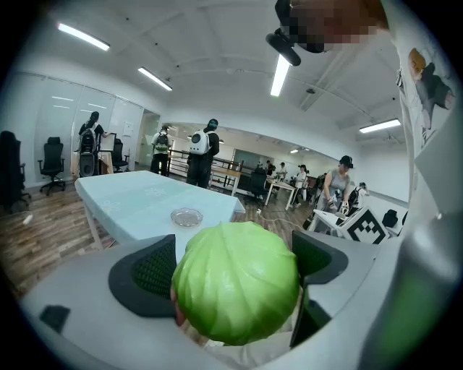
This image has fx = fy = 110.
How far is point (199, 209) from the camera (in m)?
0.67
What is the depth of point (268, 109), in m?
3.16
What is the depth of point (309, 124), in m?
3.02
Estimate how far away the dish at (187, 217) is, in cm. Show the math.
Real span ≈ 16.1 cm
Edges: (170, 214), (202, 220)
Apparent span = sqrt((202 - 170)^2 + (220 - 214)^2) = 33 px
Depth = focal length * real span / apparent span = 110 * 16.1 / 33 = 53.7 cm
